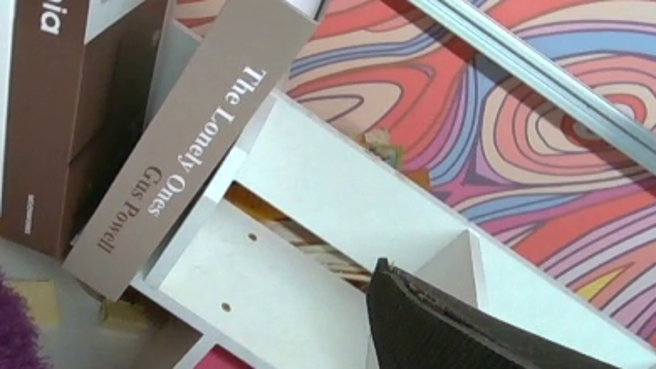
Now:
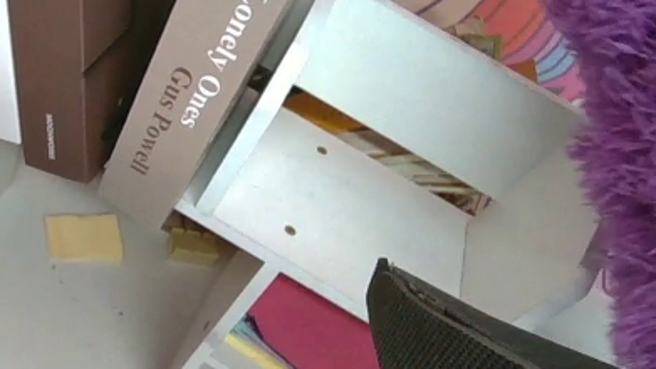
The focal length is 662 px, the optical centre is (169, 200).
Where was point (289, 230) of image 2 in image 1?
[225, 307]
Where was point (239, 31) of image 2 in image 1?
[206, 142]
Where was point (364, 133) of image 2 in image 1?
[287, 222]
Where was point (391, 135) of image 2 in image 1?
[310, 226]
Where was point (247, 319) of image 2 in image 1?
out of view
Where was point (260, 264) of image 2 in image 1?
[199, 336]
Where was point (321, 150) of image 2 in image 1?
[251, 236]
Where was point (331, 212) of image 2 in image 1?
[260, 292]
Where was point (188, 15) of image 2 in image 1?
[165, 126]
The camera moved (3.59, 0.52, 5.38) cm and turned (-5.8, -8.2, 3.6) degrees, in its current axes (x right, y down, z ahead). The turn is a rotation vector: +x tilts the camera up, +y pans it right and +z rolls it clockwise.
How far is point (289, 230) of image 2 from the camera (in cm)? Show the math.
Match in image 1: (225, 307)
Lens distortion: small
Corrected for the turn = (225, 307) rotated by (5.8, 8.2, -3.6) degrees = (326, 234)
Parallax in x = 326 - 289 = 37 px
Pixels from centre = 326 - 169 = 157 px
Depth = (focal length × move right - pixels from centre × move ahead) / parallax = (662 × 3.59 - 157 × 5.38) / 37 = (2376.58 - 844.66) / 37 = 1531.92 / 37 = 41.4 cm
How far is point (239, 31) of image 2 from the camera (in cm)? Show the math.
Match in image 1: (206, 142)
Lens distortion: small
Corrected for the turn = (206, 142) rotated by (5.8, 8.2, -3.6) degrees = (298, 67)
Parallax in x = 298 - 239 = 59 px
Pixels from centre = 298 - 169 = 129 px
Depth = (focal length × move right - pixels from centre × move ahead) / parallax = (662 × 3.59 - 129 × 5.38) / 59 = (2376.58 - 694.02) / 59 = 1682.56 / 59 = 28.5 cm
